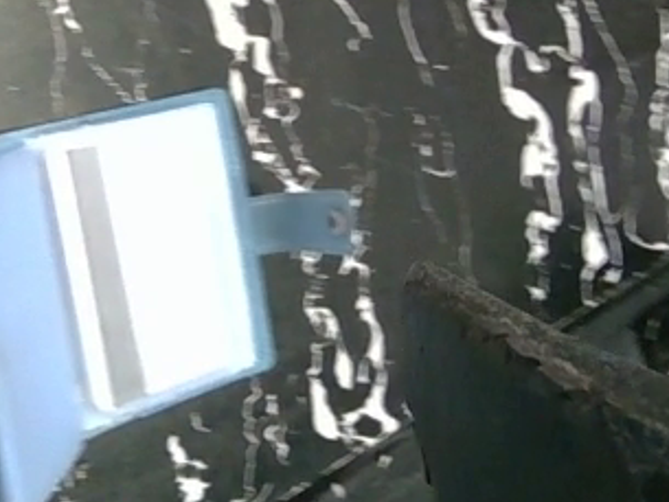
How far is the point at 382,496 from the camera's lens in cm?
41.2

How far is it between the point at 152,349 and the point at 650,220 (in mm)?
302

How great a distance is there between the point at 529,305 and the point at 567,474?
36.7cm

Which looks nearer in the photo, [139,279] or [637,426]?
[637,426]

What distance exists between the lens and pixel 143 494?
0.329m

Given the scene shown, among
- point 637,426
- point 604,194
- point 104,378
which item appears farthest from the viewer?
point 604,194

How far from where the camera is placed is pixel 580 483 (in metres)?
0.099

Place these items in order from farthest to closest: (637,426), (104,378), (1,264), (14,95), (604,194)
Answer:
(604,194) > (104,378) > (14,95) > (1,264) > (637,426)

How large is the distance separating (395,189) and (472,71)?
0.068 metres

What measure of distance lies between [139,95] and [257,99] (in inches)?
2.00

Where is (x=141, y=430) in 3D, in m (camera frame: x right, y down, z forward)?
(-0.067, 0.062, 0.326)

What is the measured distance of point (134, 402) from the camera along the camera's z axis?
0.311 metres

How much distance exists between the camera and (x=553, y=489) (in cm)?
10.5

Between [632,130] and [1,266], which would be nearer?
[1,266]

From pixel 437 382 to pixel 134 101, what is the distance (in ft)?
0.667

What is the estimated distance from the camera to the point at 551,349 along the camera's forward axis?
4.37 inches

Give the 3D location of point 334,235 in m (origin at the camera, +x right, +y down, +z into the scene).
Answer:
(-0.001, -0.006, 0.327)

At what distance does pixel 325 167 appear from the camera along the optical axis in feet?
1.222

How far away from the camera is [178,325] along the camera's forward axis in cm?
32.1

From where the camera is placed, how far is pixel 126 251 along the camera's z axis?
304 millimetres

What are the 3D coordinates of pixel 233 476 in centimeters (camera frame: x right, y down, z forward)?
(-3.8, 8.2, 35.5)

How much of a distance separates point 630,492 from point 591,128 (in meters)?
0.413
